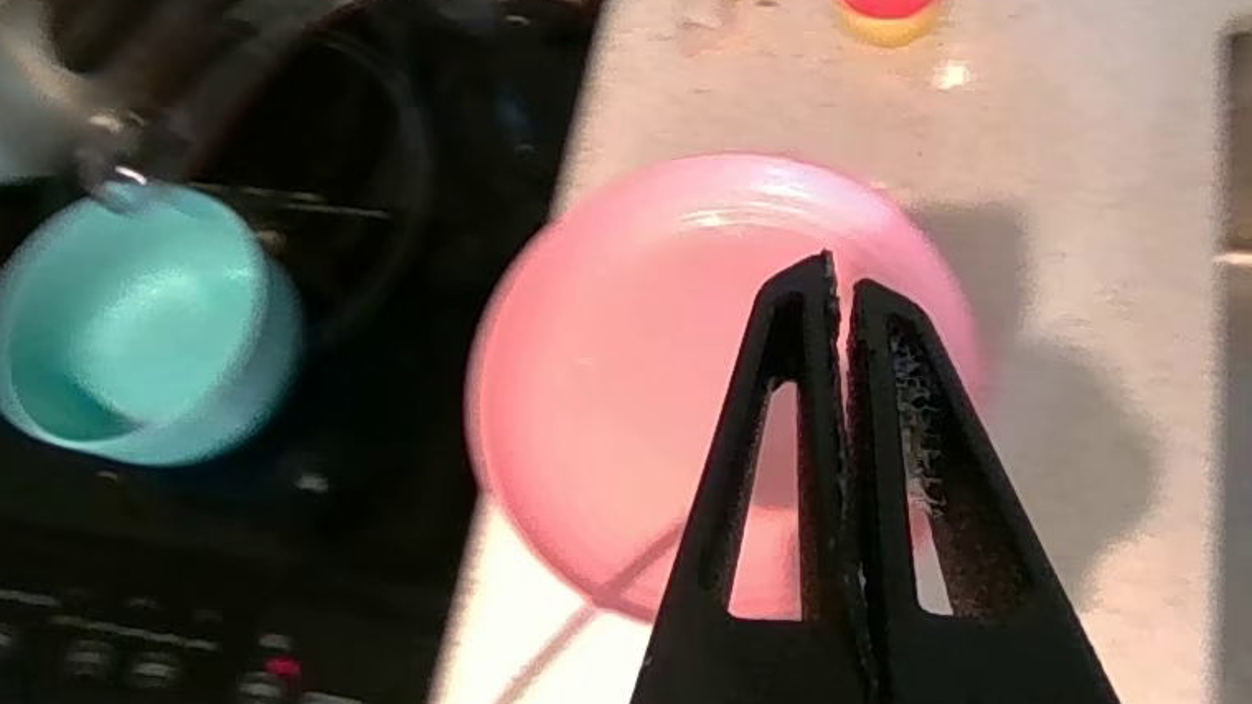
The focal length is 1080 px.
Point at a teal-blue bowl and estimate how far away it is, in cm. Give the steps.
Location: (139, 343)
Edge pixels: (110, 459), (180, 187)
Span in the image = √((180 - 110)² + (459 - 187)²) = 281 px
Real span ≈ 11.4 cm
Depth = focal length × real span / span in the image = 1080 × 11.4 / 281 = 43.8 cm
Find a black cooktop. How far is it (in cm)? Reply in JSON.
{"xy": [164, 482], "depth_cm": 45.8}
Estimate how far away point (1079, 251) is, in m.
0.460
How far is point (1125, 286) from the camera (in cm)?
45.2
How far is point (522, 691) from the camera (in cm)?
41.7
